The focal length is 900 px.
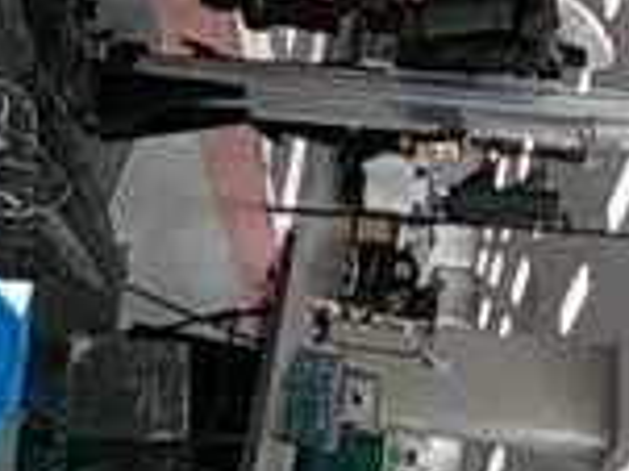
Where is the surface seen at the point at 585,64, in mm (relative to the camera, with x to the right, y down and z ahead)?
(570, -368, 1976)

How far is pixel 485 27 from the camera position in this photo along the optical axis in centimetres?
176.6

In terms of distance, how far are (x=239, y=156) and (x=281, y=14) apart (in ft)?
10.888

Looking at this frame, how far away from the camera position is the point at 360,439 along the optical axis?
10.606 feet

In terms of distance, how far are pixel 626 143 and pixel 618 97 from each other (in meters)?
0.097

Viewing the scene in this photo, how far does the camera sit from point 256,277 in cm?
596.9

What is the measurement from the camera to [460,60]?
6.166ft

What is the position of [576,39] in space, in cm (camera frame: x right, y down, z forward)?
(54.0, -41.2, 192.8)

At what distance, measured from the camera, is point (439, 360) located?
23.791 ft

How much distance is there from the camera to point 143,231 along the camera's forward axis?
3633 mm

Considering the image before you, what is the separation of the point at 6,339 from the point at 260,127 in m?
1.642

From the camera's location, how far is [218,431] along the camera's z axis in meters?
2.695

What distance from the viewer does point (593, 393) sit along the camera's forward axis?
685.7 cm

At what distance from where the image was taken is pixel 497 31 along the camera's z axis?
5.838ft

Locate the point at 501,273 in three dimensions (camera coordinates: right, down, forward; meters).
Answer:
(1.859, 0.366, 9.415)
